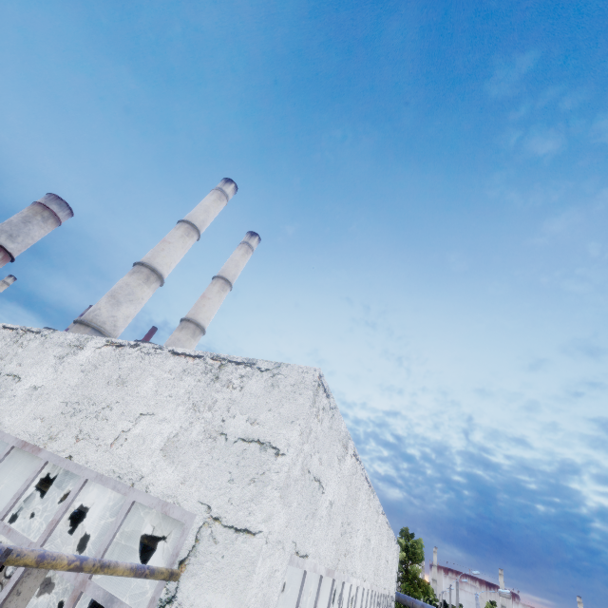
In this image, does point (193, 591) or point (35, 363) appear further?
point (35, 363)

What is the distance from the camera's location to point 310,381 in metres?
5.72

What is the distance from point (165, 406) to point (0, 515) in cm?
338

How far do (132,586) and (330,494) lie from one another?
829 centimetres

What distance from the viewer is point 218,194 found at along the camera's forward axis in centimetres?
3161

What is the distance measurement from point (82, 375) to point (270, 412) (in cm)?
542

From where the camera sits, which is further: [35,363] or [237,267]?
[237,267]

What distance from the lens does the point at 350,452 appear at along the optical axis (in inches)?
324

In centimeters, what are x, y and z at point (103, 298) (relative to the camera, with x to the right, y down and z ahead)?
(-1455, -38, 2202)

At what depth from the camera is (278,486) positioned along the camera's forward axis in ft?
15.1

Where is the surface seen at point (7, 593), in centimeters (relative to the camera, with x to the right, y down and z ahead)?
(-457, 445, 468)

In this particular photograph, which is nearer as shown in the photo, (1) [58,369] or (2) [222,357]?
(2) [222,357]

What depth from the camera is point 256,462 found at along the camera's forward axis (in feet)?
16.3

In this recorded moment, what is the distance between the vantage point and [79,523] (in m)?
10.7

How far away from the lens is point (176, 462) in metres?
5.35

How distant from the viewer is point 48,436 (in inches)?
259

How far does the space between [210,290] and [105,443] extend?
26.7 metres

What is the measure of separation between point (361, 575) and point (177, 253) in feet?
81.4

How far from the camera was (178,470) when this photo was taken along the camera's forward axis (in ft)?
17.2

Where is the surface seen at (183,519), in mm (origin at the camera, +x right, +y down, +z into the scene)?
(-1861, 3332, 4707)

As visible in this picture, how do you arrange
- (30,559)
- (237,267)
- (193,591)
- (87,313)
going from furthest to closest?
(237,267), (87,313), (193,591), (30,559)

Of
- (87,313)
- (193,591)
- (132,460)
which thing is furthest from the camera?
(87,313)

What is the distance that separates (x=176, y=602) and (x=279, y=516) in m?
1.61
